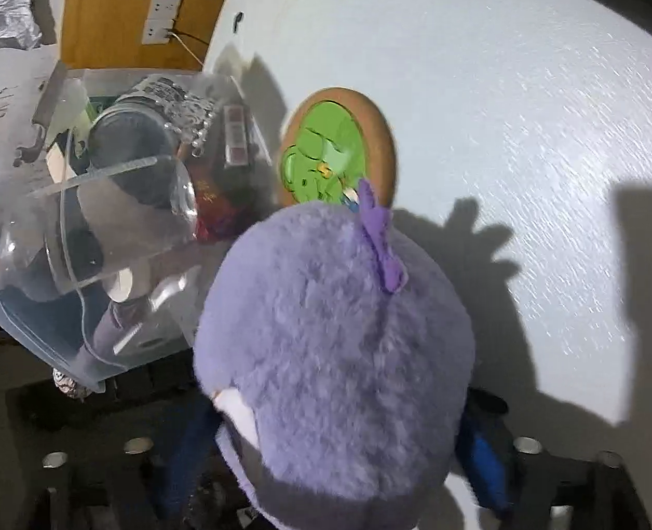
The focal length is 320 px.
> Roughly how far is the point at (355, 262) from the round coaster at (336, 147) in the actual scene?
Close to 95mm.
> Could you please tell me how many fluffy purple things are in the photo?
There is one fluffy purple thing.
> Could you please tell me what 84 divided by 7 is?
It is 12
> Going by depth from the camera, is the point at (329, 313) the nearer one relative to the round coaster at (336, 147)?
Yep
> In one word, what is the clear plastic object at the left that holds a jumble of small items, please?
Bin
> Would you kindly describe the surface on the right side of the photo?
It is a shiny, white, slightly textured surface with shadows falling across it.
